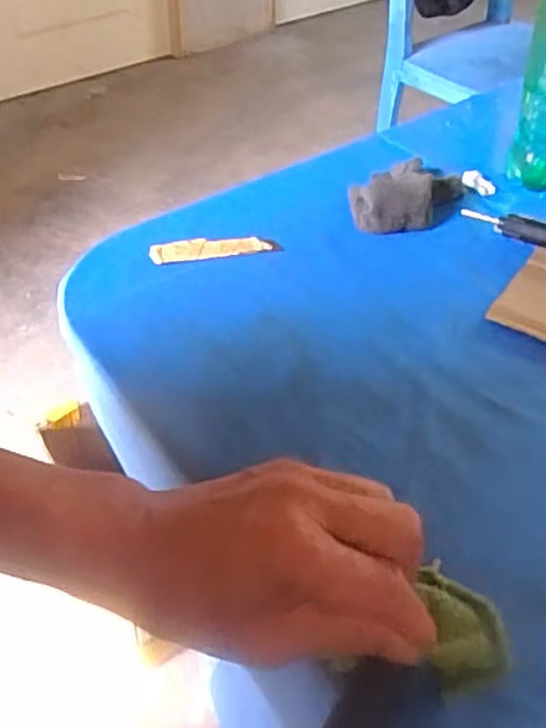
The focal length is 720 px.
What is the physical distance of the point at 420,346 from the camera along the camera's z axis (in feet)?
1.682

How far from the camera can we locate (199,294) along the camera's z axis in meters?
0.559

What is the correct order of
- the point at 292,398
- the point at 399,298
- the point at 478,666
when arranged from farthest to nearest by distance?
the point at 399,298 → the point at 292,398 → the point at 478,666

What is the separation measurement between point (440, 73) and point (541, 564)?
1.222 metres

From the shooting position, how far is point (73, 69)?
7.790ft

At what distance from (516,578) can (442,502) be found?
52mm

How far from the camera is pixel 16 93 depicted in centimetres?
235.0

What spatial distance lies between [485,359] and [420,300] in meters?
0.067

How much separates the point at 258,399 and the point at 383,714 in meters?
0.197

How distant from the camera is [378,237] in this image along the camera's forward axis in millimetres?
613

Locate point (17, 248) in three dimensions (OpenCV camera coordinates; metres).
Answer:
(-0.612, -0.279, 1.661)

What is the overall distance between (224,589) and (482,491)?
0.604 feet

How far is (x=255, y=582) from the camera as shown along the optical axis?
0.305 metres

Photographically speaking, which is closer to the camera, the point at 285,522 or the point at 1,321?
the point at 285,522

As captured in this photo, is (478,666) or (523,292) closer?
(478,666)

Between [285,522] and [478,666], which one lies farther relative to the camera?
[478,666]

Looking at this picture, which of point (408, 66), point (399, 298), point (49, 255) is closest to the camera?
point (399, 298)

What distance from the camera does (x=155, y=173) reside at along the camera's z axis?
193.0cm

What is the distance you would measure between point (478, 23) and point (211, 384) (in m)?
1.394

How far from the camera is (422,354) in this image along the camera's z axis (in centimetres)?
50.7

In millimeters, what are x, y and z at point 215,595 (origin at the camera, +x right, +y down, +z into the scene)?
(-25, 91, 313)

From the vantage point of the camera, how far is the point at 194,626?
1.064ft

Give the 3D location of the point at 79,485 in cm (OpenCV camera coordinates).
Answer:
(-9.2, 5.5, 34.7)
